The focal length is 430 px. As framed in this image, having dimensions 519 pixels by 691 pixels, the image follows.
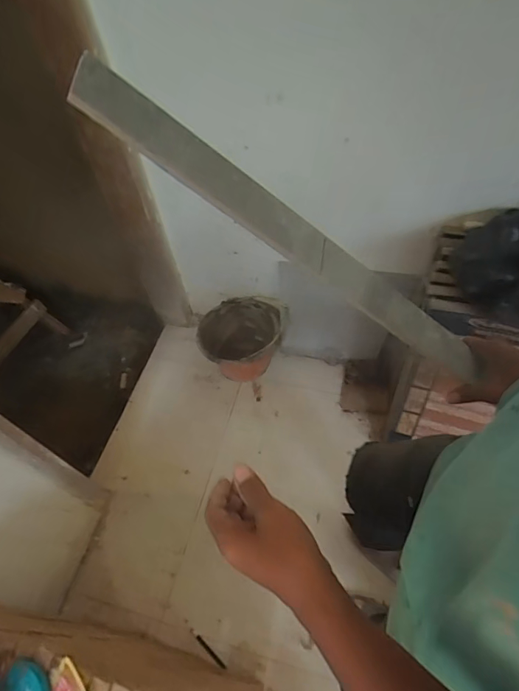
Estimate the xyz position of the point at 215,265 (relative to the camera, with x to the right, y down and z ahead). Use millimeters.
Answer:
(-147, -268, 1427)

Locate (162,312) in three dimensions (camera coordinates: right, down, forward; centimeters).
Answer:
(-38.4, -13.0, 168.3)

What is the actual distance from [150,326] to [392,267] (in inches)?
44.18

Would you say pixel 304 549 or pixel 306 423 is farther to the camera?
pixel 306 423

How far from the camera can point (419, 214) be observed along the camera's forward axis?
3.367 ft

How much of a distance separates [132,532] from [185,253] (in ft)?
2.941

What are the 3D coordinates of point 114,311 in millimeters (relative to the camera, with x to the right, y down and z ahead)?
(-676, -160, 1985)

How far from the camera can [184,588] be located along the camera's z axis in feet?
4.011

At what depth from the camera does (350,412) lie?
1.456 m

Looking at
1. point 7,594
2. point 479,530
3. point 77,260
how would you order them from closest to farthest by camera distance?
point 479,530, point 7,594, point 77,260

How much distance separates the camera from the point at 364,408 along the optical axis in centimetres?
145.2

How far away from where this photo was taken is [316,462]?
53.74 inches

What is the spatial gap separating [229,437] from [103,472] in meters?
0.429

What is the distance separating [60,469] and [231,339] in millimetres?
721

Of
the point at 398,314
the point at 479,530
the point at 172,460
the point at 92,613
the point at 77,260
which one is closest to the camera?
the point at 479,530

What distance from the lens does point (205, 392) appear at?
5.198 ft

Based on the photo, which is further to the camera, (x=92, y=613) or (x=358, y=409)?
(x=358, y=409)

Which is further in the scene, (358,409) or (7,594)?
(358,409)

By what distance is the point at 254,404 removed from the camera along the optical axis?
1500 mm

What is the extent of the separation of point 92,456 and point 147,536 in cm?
75.6

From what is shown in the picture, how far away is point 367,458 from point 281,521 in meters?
0.517

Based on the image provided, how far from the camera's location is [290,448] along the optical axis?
1.399 m

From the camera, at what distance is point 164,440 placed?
58.15 inches
